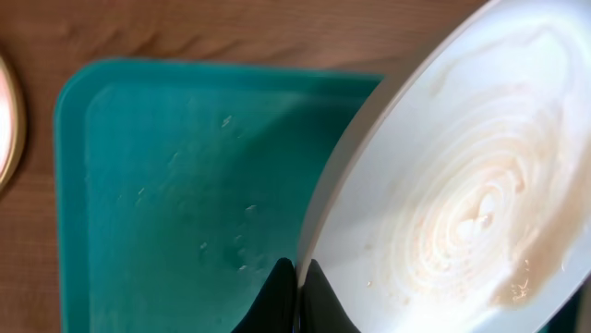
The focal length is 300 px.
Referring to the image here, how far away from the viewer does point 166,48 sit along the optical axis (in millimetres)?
237

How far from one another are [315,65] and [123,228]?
0.208 meters

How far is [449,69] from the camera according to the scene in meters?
0.086

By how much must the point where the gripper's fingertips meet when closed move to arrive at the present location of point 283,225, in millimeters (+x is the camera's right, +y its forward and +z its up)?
(-11, 159, -15)

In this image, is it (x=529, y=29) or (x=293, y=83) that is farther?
(x=293, y=83)

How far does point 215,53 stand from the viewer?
239 millimetres

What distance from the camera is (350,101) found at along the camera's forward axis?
0.809 feet

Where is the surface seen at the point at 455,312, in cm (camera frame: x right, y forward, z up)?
(6.9, 12.8, -6.3)

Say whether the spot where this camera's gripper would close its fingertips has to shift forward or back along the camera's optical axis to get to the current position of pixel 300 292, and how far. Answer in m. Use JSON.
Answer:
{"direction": "back", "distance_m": 0.018}

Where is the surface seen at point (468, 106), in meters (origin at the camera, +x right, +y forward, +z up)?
(0.053, 0.092, 0.019)

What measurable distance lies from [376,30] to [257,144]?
13.5 cm

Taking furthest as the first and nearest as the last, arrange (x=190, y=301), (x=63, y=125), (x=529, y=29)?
(x=190, y=301), (x=63, y=125), (x=529, y=29)

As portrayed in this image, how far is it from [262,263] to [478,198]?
0.629 feet

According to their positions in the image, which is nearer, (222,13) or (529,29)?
(529,29)

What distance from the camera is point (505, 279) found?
0.414 ft

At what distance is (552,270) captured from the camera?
5.05 inches

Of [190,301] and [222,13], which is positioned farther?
[190,301]

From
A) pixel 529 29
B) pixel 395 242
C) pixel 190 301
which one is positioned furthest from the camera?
pixel 190 301

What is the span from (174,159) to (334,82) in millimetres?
144

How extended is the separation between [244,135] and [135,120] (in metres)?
0.088

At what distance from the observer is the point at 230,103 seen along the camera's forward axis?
241 mm

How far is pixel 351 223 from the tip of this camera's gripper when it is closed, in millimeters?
25

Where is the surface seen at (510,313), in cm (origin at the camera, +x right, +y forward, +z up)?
(9.7, 13.4, -6.6)

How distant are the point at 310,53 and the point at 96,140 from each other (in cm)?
18.6

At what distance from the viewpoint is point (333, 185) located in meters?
0.096

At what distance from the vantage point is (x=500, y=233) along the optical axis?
0.115 metres

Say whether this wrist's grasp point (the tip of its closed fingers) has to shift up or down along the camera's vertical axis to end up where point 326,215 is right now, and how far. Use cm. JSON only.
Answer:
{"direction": "up", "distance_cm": 1.8}
